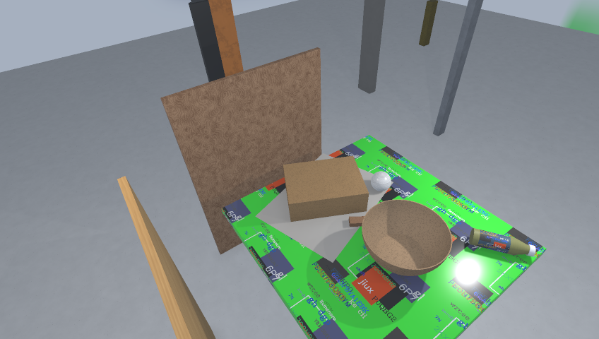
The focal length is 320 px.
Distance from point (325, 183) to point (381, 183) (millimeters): 188 millimeters
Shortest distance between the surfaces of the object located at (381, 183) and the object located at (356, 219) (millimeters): 119 millimeters
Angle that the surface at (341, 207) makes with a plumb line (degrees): 0 degrees
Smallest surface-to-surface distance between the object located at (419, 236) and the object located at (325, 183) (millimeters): 60 millimeters
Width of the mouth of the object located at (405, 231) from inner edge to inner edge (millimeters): 222 millimeters
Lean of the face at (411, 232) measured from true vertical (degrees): 40 degrees
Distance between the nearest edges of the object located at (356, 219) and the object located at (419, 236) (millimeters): 39 millimeters
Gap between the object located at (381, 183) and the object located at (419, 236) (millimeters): 122 millimeters
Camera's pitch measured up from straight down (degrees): 49 degrees
